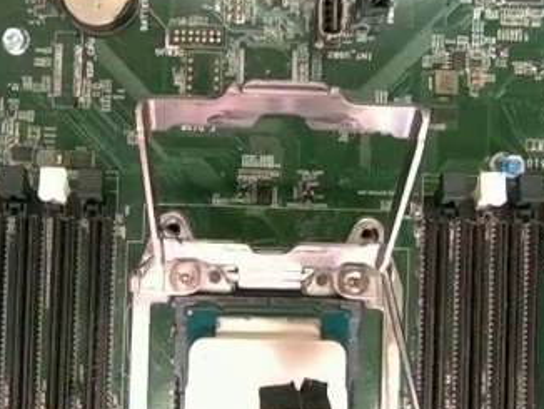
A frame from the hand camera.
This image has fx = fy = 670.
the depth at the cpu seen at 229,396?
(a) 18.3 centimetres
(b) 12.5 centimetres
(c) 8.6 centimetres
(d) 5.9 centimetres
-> a
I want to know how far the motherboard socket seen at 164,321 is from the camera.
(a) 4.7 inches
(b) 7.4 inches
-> b
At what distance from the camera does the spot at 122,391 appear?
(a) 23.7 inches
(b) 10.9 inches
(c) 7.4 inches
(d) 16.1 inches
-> c
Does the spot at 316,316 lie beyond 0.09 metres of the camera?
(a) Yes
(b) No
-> a
